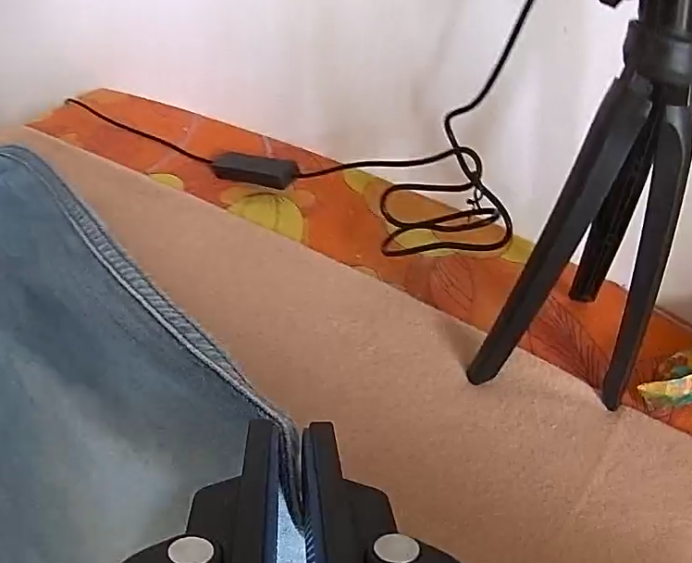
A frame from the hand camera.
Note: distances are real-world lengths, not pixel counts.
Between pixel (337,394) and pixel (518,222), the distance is 7 inches.
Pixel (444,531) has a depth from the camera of 8 inches.
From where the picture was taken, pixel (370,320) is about 12 inches away.
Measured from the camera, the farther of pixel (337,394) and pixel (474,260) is pixel (474,260).
